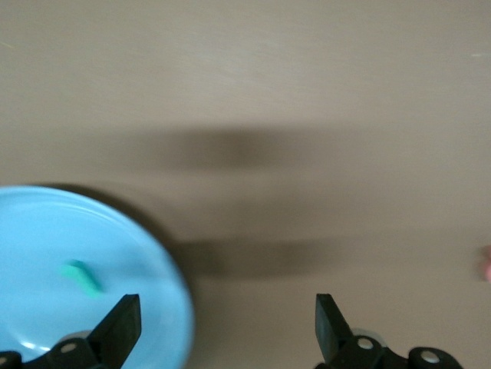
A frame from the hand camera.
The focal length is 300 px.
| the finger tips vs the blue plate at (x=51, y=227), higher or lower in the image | lower |
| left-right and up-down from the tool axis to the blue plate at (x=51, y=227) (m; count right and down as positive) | [-0.13, -0.03] |
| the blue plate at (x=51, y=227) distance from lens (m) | 0.21 |
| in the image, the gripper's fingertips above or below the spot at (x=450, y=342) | above |
